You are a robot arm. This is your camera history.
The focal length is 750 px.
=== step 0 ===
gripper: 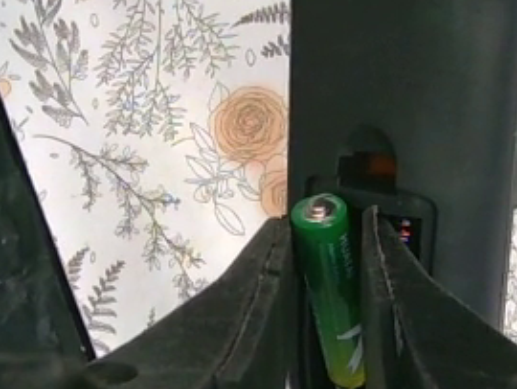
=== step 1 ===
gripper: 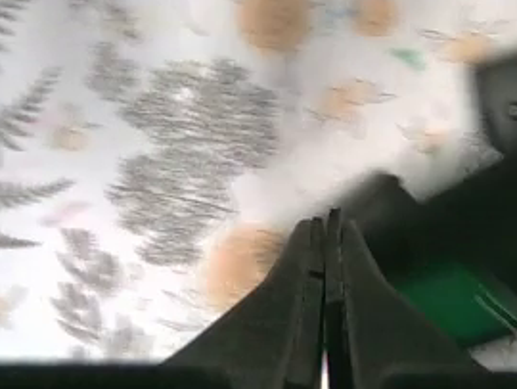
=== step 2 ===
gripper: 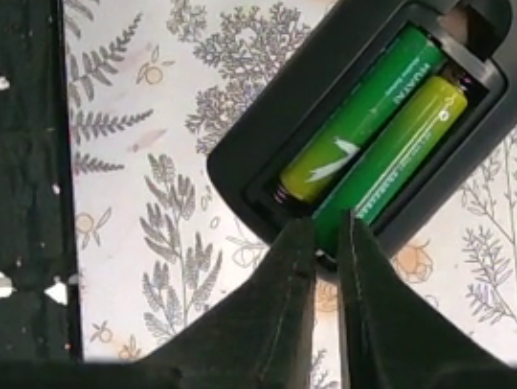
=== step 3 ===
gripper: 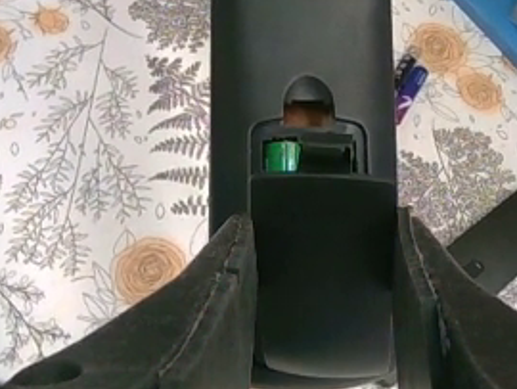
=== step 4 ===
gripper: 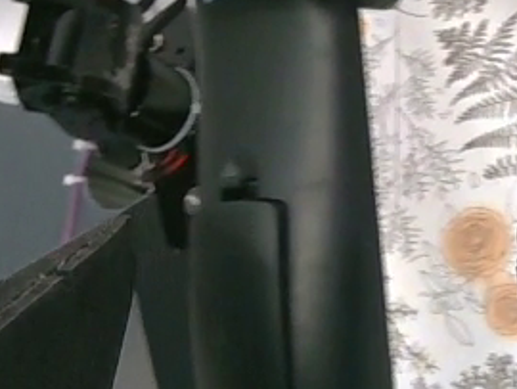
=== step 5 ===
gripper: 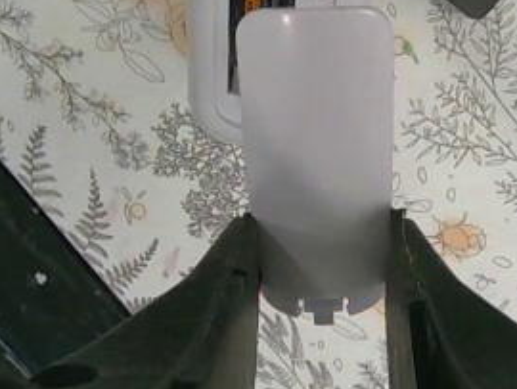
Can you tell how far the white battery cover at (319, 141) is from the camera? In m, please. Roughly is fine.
Approximately 0.14 metres.

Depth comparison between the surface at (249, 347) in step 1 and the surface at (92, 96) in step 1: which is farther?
The surface at (92, 96) in step 1.

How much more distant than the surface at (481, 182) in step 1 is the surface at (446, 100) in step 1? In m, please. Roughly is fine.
Approximately 0.17 metres.

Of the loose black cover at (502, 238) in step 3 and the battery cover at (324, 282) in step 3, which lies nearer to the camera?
The battery cover.

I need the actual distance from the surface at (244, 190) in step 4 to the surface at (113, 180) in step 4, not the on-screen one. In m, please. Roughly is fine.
Approximately 0.44 metres.

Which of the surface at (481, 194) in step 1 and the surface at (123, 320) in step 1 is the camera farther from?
The surface at (123, 320) in step 1.

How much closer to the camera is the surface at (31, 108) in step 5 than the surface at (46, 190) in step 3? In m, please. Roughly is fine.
0.09 metres.

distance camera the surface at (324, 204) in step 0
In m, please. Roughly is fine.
Approximately 0.14 metres.

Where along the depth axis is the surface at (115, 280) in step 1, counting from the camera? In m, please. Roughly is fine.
Approximately 0.31 metres.

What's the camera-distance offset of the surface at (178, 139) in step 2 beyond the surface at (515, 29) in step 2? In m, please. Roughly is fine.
Approximately 0.20 metres.

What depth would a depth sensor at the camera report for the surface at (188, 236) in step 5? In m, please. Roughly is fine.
Approximately 0.35 metres.

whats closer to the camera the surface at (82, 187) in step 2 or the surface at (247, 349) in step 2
The surface at (247, 349) in step 2.

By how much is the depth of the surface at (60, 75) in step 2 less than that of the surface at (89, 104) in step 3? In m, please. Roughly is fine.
0.11 metres.

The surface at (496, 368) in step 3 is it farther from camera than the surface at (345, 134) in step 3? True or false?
False.

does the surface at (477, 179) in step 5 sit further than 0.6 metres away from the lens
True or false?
False.

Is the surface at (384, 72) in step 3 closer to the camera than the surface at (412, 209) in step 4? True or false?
True.

